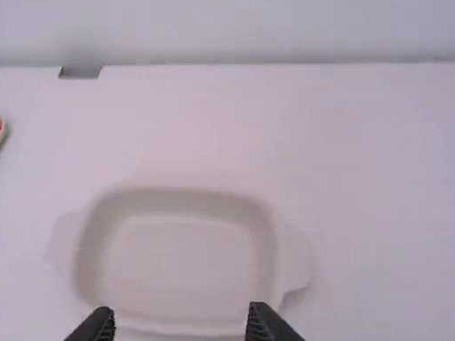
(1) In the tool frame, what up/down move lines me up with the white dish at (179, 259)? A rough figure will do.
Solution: 0.14 meters down
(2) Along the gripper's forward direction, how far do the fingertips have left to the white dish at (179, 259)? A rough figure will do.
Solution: roughly 0.21 meters
